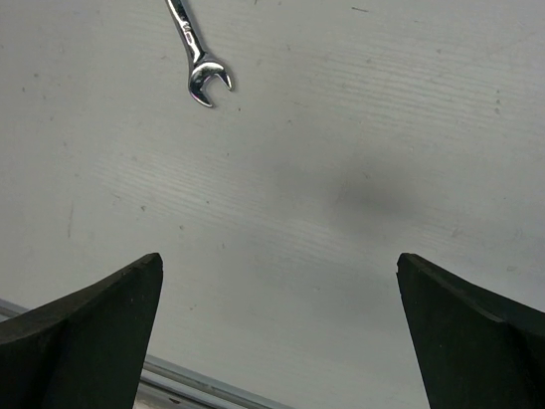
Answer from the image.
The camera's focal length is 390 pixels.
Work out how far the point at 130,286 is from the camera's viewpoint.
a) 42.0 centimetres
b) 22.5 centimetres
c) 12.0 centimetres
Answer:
c)
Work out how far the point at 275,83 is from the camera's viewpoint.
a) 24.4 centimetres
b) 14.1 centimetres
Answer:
a)
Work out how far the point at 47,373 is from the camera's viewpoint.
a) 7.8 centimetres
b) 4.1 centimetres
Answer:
a)
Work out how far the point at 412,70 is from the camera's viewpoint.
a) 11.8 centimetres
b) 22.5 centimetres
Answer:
b)
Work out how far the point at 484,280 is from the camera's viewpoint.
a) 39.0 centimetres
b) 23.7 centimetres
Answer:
b)
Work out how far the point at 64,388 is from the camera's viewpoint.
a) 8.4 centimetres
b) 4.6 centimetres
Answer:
a)
